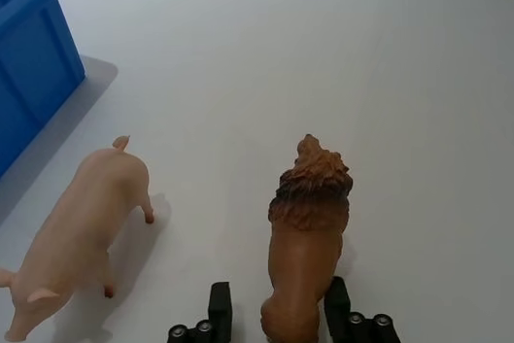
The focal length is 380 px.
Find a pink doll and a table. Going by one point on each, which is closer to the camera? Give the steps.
Pink doll: at (79, 230), depth: about 15.6 cm
Table: at (442, 109), depth: about 27.5 cm
Compare the depths: 15.6 < 27.5
Closer: pink doll
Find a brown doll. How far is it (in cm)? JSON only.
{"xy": [309, 226], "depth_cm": 15.1}
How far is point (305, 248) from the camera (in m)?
0.155
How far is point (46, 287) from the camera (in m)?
0.144
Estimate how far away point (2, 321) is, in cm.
17.6
